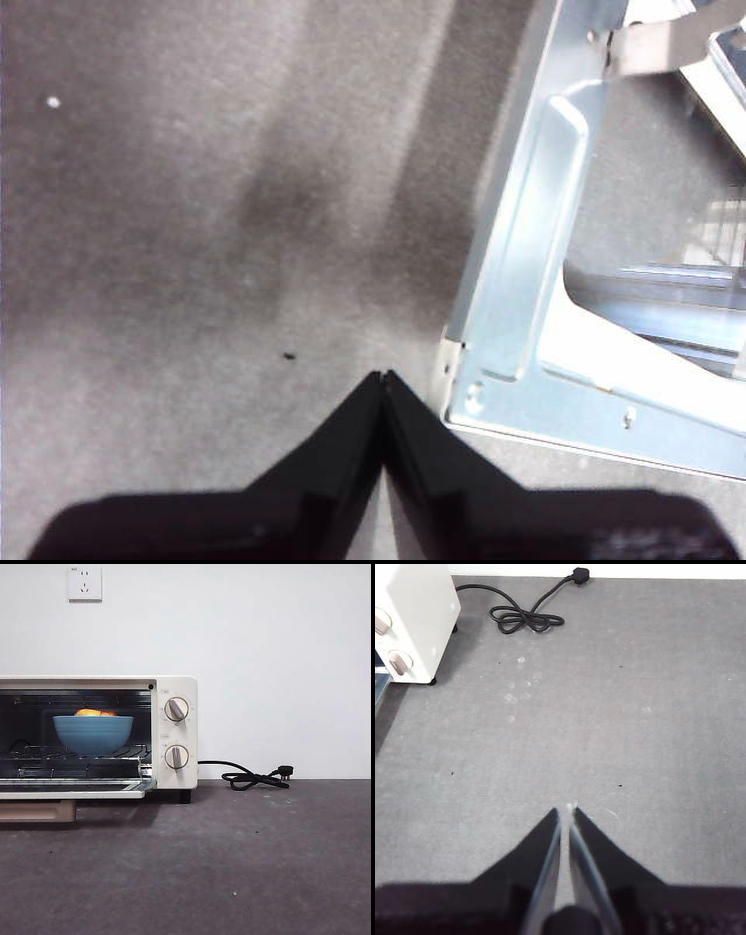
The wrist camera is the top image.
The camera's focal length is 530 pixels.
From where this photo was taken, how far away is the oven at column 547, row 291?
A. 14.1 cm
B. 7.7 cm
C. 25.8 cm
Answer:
A. 14.1 cm
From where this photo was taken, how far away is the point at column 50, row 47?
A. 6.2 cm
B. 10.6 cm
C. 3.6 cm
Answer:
B. 10.6 cm
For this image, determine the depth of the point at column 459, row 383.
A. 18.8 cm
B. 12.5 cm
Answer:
B. 12.5 cm
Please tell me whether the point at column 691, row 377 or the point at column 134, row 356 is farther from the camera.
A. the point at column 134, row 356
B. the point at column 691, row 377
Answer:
B. the point at column 691, row 377
